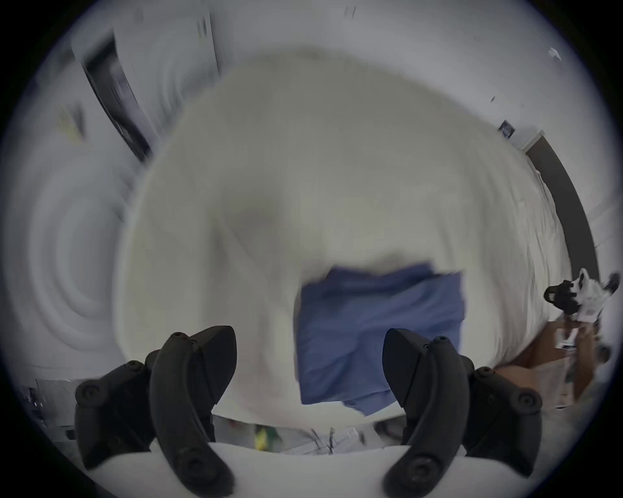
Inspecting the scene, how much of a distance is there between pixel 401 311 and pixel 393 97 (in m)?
0.548

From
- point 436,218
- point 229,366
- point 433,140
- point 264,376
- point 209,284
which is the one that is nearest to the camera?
point 229,366

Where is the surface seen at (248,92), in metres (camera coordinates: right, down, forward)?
(-0.157, -0.387, 0.327)

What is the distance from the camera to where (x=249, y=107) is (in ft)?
1.005

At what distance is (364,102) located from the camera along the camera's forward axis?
0.338 meters

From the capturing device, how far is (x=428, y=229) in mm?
254

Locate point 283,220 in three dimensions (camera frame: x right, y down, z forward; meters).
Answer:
(-0.039, -0.039, 0.245)

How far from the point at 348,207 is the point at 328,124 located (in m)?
0.189

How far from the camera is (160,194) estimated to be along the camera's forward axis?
24.7cm

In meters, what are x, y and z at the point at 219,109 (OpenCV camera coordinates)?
(-0.212, -0.324, 0.306)

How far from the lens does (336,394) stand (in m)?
0.186

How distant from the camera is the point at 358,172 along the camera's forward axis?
27.2 cm

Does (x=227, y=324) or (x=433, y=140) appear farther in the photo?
(x=433, y=140)

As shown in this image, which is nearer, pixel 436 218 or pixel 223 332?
pixel 223 332

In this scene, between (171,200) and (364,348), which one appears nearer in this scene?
(364,348)

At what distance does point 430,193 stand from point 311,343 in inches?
12.10

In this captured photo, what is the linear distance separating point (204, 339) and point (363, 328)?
7.43 inches

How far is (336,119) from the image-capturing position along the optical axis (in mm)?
306

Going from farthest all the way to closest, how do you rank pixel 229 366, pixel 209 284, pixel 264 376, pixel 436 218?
pixel 436 218 > pixel 209 284 > pixel 264 376 > pixel 229 366

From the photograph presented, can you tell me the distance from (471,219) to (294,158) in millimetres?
351

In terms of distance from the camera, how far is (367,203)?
0.258 meters

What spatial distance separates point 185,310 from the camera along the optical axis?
8.17 inches

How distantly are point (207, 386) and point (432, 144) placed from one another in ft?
1.684
